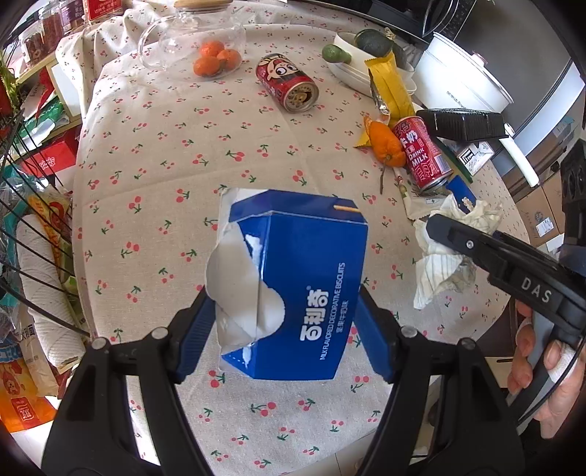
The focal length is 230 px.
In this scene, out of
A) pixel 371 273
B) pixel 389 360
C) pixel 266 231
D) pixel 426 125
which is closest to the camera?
pixel 389 360

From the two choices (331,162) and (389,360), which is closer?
(389,360)

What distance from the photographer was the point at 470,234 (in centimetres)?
10.3

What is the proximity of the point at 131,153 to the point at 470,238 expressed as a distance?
0.983 feet

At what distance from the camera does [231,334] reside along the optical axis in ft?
0.30

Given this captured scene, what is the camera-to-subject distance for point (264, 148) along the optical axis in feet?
0.72

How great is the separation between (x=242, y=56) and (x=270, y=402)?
46.3cm

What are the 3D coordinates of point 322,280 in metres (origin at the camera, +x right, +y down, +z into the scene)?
(0.017, 0.021, 0.093)

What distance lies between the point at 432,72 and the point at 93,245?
0.59 meters

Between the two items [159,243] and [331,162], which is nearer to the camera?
[159,243]

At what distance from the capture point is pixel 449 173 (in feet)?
0.62

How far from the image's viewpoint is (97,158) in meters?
0.18

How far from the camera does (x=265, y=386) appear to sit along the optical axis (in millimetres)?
133

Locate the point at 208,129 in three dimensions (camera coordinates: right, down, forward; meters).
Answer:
(-0.081, -0.109, 0.217)

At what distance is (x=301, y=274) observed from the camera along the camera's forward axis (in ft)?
0.30

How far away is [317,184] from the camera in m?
0.21

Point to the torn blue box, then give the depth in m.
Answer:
[293, 278], 0.091 m

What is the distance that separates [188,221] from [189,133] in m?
0.11
